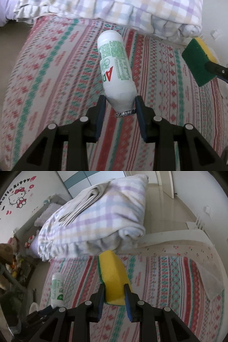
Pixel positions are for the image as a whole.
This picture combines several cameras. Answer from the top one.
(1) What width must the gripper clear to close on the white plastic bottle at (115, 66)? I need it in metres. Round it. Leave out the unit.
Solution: 0.04
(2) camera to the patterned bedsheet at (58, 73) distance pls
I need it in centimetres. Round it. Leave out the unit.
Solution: 19
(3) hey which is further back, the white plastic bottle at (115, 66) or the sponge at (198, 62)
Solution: sponge
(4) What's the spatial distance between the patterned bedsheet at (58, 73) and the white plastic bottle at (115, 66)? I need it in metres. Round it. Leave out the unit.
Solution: 0.13
